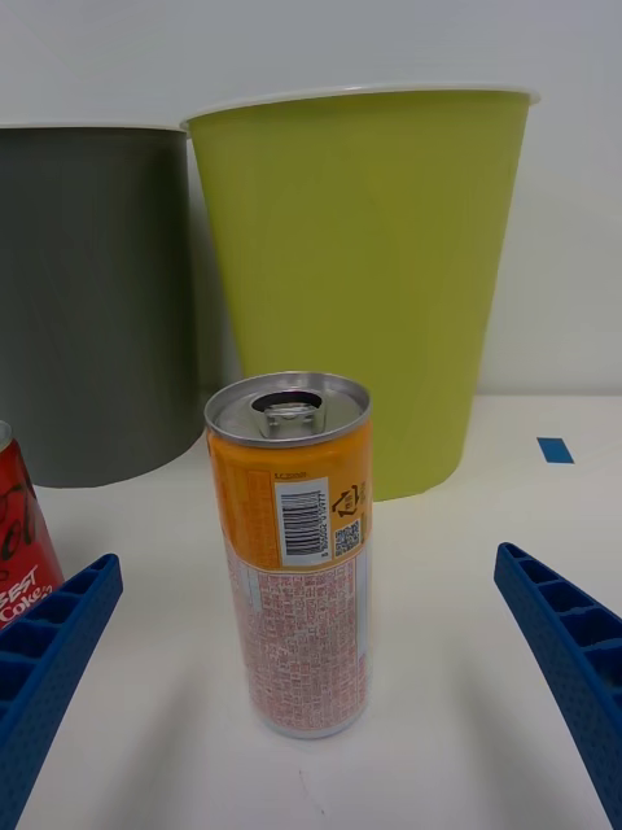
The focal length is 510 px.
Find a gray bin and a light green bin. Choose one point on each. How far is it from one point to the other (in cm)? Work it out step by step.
Gray bin: at (90, 297), depth ≈ 30.9 cm
Light green bin: at (362, 260), depth ≈ 25.7 cm
Difference in the image plane ≈ 16.1 cm
Depth difference = 30.9 - 25.7 = 5.2 cm
Straight-line distance = √(difference in the image plane² + depth difference²) = √(16.1² + 5.2²) = 16.9 cm
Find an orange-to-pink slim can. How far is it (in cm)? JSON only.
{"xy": [297, 550], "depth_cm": 15.0}
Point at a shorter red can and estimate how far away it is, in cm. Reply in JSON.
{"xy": [22, 537], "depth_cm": 21.9}
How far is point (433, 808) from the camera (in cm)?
17.2
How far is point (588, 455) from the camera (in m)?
0.371
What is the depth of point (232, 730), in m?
0.200
